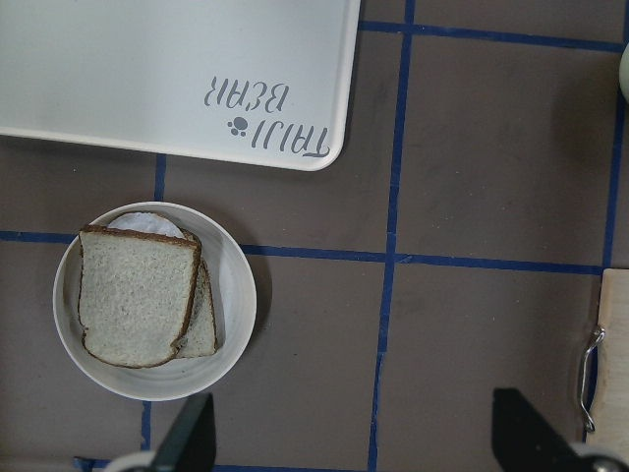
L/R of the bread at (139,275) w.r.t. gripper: Left
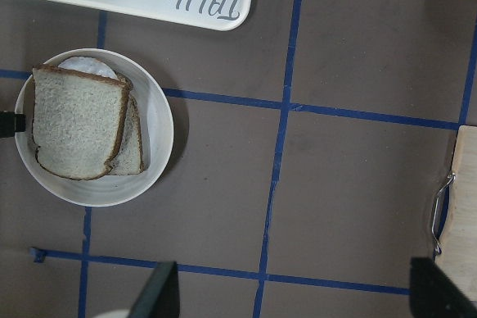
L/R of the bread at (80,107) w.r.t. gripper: Left
